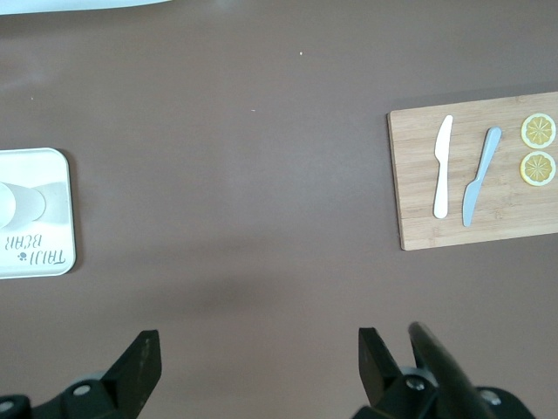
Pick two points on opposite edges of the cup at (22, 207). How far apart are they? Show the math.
Physical size ≈ 6.2 cm
Endpoints: (22, 187), (22, 225)
Size in the image = 225 - 187 = 38 px
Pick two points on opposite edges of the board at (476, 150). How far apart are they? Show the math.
Physical size ≈ 23.8 cm
Endpoints: (471, 101), (487, 240)
Size in the image = √((487 - 471)² + (240 - 101)²) = 140 px
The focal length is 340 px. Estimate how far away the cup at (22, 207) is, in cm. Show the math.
Depth = focal length × physical size / size in the image = 340 × 6.2 / 38 = 55.5 cm
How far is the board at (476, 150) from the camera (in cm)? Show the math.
Depth = focal length × physical size / size in the image = 340 × 23.8 / 140 = 57.8 cm
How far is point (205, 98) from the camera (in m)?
0.58
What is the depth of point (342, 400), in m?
0.59
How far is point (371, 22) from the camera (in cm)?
57.3
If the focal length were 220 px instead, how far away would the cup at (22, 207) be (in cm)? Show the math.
Depth = focal length × physical size / size in the image = 220 × 6.2 / 38 = 35.9 cm
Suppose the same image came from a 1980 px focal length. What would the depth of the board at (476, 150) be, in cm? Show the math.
Depth = focal length × physical size / size in the image = 1980 × 23.8 / 140 = 336.6 cm
